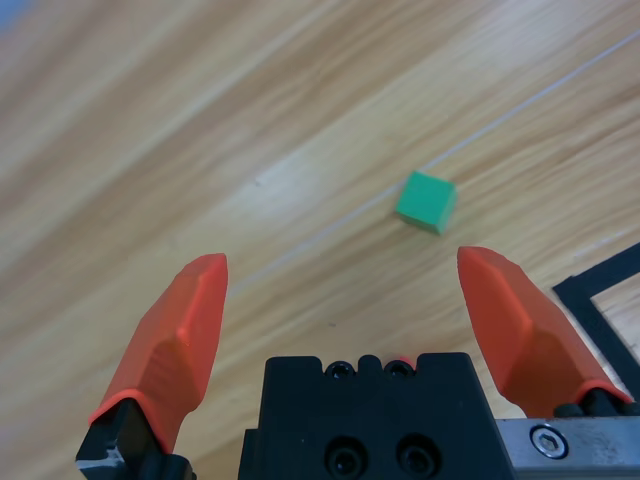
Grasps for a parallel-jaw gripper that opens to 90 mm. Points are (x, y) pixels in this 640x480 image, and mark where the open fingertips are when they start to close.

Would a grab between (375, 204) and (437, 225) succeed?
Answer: No

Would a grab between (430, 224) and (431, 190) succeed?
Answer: No

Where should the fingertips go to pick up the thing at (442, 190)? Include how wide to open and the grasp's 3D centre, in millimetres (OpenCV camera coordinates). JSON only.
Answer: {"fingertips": [[398, 196], [461, 219]], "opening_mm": 63, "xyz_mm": [103, -33, 369]}

